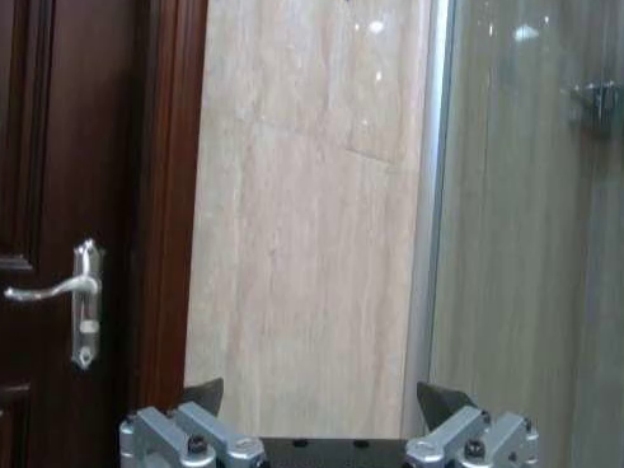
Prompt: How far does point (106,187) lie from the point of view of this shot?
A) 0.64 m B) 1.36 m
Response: A

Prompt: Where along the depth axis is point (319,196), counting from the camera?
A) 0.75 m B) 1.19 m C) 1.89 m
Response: A

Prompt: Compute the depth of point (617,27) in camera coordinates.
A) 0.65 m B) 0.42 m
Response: A

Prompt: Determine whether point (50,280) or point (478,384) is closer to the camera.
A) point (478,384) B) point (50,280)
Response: B

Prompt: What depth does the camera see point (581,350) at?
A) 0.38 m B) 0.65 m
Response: B

